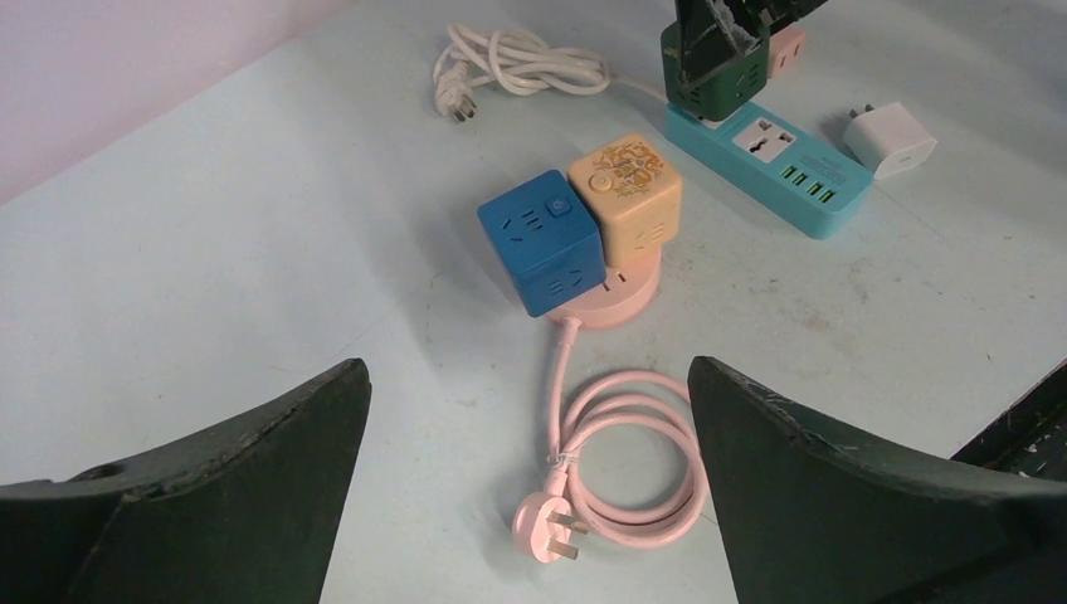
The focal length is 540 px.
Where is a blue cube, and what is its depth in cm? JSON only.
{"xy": [541, 239], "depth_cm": 32.0}
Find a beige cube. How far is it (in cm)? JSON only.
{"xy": [625, 189], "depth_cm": 32.6}
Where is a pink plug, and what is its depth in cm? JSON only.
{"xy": [550, 529], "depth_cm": 30.6}
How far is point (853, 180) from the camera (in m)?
0.366
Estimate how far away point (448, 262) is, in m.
0.432
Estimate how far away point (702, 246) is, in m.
0.399
